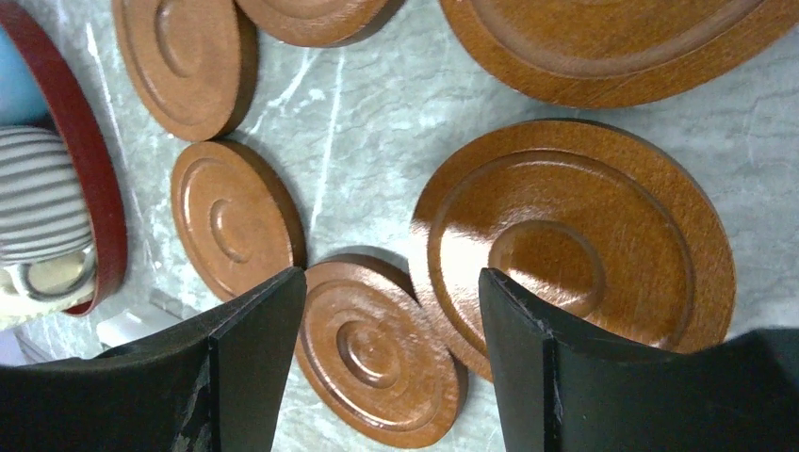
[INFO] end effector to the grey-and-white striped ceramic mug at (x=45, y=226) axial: 3.9in
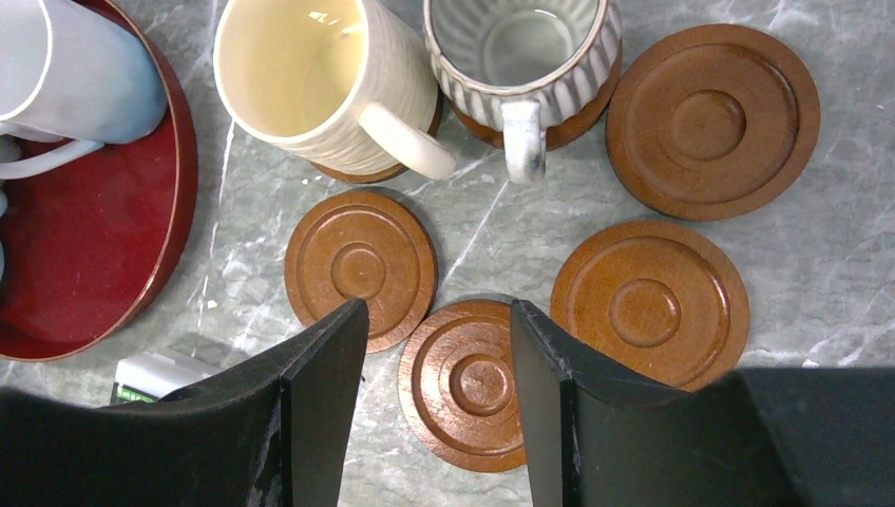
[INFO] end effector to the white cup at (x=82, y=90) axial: 7.0in
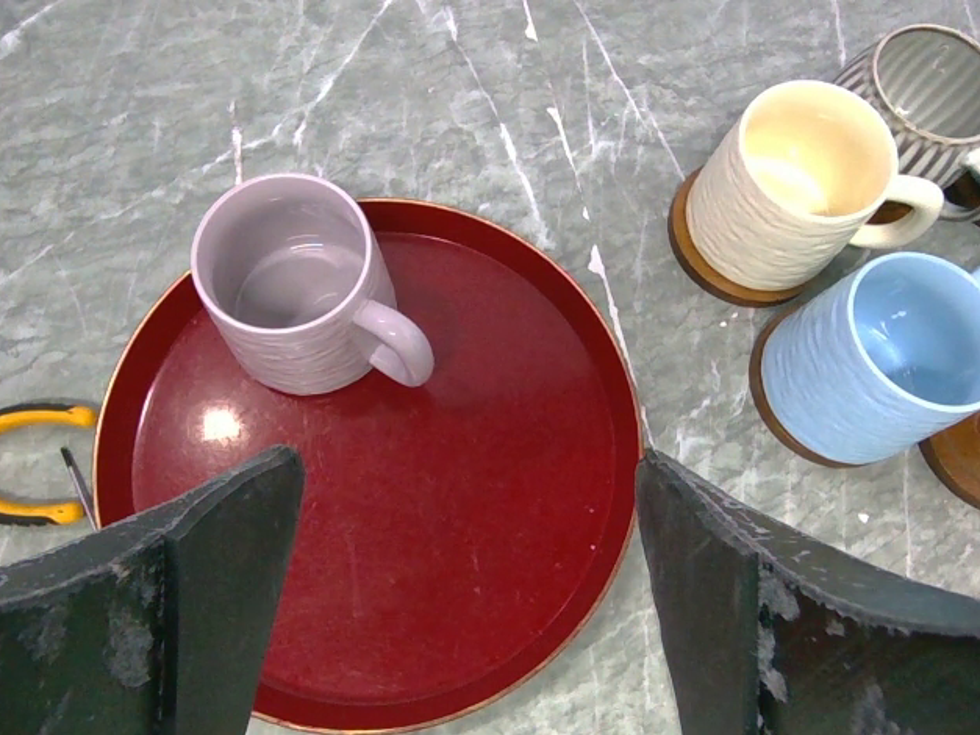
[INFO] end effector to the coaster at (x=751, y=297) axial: 9.3in
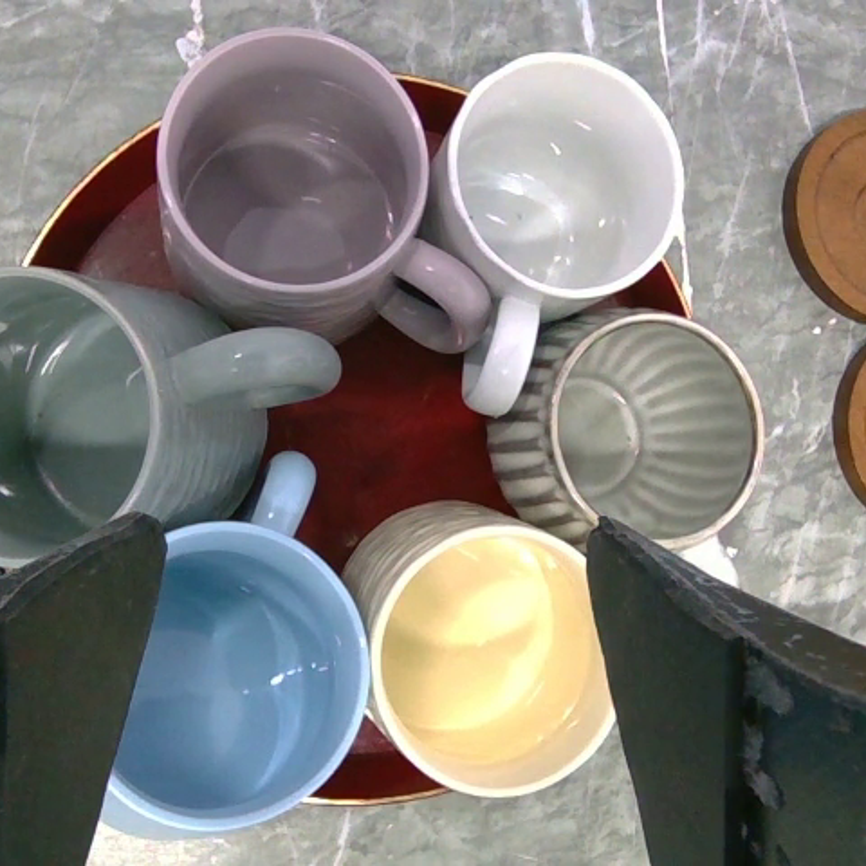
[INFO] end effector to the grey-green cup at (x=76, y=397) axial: 5.0in
